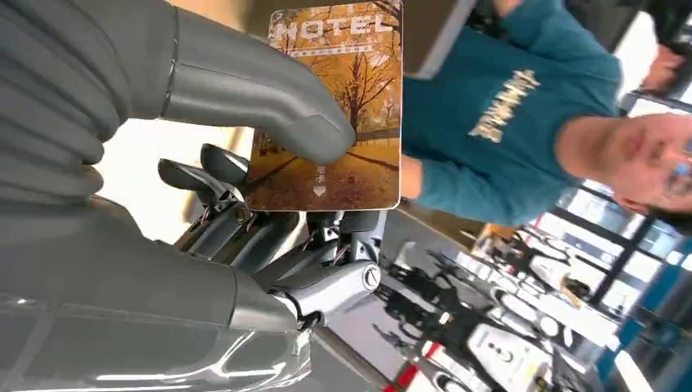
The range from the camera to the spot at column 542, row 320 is one hundred eighty-nine centimetres.
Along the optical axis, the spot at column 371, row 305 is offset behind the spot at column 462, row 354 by one hundred forty-eight centimetres.
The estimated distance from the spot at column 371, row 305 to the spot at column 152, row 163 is three hundred twenty-two centimetres.
